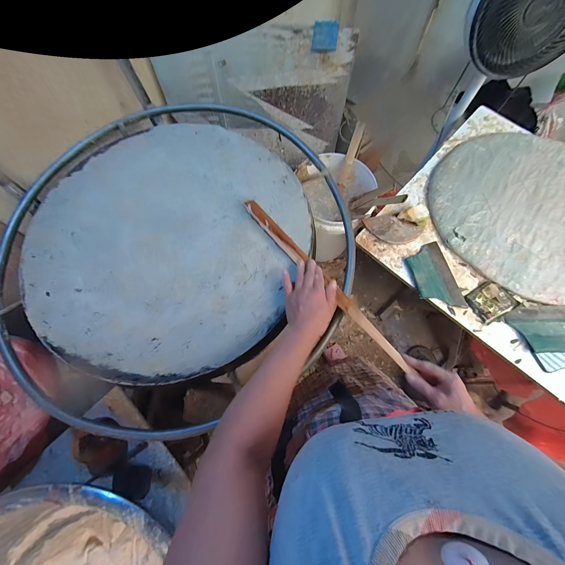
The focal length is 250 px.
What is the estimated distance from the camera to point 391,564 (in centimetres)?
14.9

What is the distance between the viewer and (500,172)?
2.767 feet

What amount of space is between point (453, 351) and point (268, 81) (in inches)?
53.76

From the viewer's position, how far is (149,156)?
2.113 feet

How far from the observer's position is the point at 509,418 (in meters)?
1.069

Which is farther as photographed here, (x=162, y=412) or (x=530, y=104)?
(x=530, y=104)

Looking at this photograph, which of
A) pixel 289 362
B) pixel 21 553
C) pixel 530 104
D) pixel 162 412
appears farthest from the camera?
pixel 530 104

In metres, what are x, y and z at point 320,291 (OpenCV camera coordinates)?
(0.069, 0.017, 0.466)

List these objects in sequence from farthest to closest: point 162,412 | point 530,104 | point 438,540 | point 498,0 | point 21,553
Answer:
point 530,104 > point 162,412 > point 498,0 > point 21,553 > point 438,540

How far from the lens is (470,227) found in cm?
76.7

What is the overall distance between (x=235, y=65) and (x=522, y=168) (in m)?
0.990

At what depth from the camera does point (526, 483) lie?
0.186 m

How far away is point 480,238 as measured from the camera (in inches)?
29.58

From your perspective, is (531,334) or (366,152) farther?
(366,152)

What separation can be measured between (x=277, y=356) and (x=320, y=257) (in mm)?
738

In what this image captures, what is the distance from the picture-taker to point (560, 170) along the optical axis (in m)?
0.852

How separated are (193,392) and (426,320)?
1.199m

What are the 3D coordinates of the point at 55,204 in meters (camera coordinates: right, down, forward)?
(-0.541, -0.186, 0.603)

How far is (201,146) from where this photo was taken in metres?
0.652

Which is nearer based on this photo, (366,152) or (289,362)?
(289,362)

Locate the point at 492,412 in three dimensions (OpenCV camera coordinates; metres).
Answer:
(0.915, 0.567, 1.104)

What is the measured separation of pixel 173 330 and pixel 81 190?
1.393 feet

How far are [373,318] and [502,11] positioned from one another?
115.3cm
